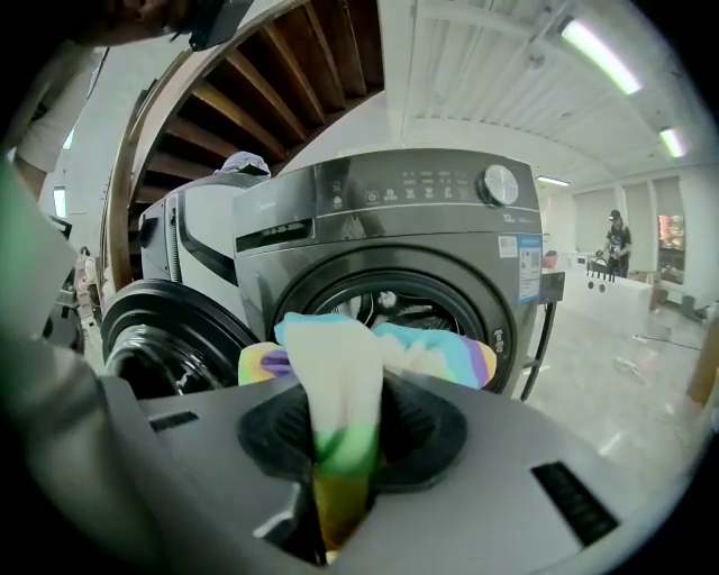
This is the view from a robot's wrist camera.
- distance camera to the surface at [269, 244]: 27 centimeters
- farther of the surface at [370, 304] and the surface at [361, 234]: the surface at [370, 304]
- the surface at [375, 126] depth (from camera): 145 centimeters
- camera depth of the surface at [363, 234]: 24 centimeters
